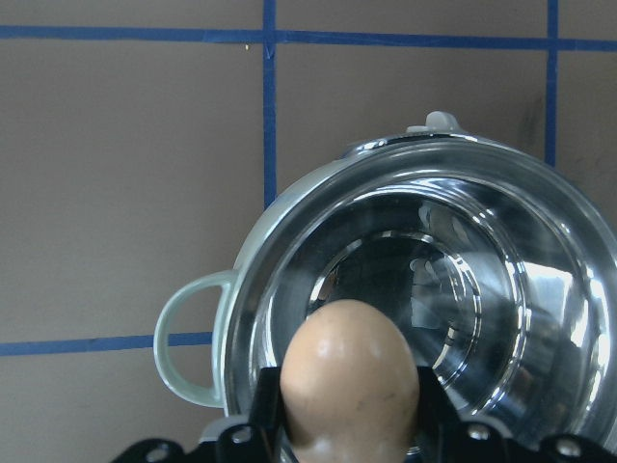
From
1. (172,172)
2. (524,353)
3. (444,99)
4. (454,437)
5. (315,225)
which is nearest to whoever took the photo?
(454,437)

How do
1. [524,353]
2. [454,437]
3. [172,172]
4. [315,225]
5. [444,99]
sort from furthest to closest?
[444,99] > [172,172] > [524,353] > [315,225] > [454,437]

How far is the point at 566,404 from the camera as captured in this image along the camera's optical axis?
27.9cm

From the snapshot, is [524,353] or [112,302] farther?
[112,302]

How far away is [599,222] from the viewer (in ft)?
0.82

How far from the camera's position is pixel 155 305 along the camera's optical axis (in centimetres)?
35.3

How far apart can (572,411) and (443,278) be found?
4.57 inches

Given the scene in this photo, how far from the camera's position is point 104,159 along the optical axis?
1.125 ft

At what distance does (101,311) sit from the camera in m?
0.35

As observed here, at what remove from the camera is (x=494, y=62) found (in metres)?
0.38

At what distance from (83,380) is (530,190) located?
0.35 m

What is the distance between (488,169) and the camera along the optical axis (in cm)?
25.0

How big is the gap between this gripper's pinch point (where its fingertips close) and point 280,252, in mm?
93

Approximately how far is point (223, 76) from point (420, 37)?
16.4cm

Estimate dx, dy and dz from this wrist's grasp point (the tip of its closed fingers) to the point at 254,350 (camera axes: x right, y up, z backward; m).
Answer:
(-0.044, -0.006, -0.081)

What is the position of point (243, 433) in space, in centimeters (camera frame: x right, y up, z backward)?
(-1.7, -5.1, -11.2)

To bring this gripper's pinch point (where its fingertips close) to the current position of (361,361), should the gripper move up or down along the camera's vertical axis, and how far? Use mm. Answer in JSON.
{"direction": "up", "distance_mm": 21}

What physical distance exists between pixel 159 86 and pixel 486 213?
25.9 centimetres

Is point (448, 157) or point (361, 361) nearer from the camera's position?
point (361, 361)

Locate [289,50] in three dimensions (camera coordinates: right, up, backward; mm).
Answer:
(-18, 143, -355)

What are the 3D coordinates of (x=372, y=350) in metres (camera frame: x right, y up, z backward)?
(0.017, -0.035, -0.130)

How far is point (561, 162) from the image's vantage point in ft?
1.27

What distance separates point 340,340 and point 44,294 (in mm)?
302

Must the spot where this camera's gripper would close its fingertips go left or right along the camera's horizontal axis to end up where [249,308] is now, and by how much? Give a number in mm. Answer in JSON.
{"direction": "left", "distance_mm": 45}

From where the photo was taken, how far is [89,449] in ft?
1.16

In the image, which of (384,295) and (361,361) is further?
(384,295)
